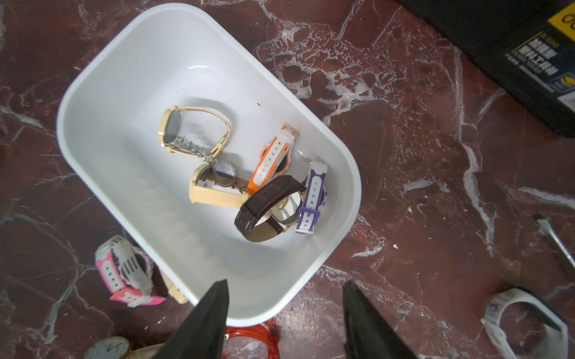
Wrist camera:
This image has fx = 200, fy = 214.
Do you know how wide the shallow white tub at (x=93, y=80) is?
~162 mm
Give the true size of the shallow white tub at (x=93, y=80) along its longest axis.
~248 mm
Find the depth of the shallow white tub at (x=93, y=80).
~178 mm
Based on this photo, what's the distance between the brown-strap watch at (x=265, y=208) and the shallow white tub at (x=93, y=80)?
~184 mm
